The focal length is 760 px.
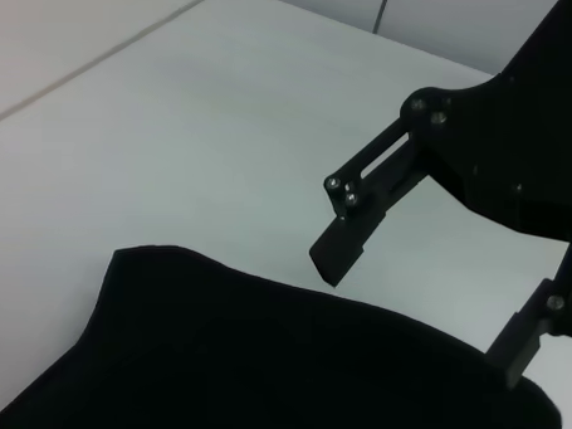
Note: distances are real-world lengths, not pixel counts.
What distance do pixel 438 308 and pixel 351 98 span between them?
0.25m

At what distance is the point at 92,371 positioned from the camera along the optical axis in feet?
1.04

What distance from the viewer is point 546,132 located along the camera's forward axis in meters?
0.23

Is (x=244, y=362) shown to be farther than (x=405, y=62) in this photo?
No

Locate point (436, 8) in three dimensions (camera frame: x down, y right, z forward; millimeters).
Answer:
(-198, 144, 758)

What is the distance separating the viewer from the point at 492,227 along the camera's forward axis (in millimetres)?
516

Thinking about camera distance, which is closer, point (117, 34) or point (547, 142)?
point (547, 142)

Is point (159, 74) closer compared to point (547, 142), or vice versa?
point (547, 142)

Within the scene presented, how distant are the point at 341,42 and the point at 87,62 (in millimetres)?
258

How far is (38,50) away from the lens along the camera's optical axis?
56.1 cm

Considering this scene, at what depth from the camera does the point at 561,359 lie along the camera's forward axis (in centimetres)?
41.8

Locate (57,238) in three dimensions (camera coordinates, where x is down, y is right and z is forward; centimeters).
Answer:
(1.2, -11.8, 39.2)

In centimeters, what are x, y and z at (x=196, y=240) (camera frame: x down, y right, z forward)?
(1.5, -4.9, 42.0)

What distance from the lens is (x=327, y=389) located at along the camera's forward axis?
338 millimetres

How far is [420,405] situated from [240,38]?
1.386 ft

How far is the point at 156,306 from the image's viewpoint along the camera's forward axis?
1.170 ft

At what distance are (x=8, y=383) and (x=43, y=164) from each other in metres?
0.17

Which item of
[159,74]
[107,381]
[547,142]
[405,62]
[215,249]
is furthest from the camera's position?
[405,62]

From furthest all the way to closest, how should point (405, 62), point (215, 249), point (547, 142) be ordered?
point (405, 62)
point (215, 249)
point (547, 142)

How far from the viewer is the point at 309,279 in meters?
0.41

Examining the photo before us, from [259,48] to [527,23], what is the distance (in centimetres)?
26.0

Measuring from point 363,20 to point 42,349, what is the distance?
55.2cm

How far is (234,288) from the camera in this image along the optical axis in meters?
0.38
